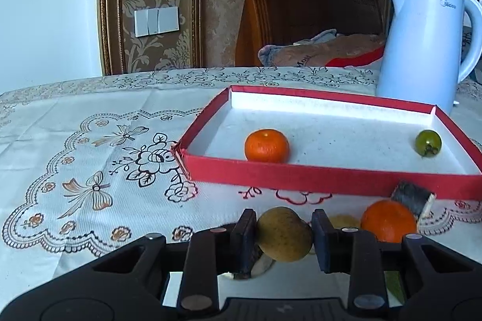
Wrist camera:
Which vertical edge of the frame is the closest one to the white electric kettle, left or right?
right
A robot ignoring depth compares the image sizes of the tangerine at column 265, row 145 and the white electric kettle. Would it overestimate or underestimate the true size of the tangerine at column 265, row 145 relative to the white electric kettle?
overestimate
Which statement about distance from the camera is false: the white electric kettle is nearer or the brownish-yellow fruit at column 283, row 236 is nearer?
the white electric kettle is nearer
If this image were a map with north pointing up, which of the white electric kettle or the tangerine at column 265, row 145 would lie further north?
the white electric kettle
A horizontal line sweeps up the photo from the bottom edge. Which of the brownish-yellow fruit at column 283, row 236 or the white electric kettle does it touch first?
the brownish-yellow fruit
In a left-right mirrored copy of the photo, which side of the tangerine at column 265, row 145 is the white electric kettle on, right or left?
left
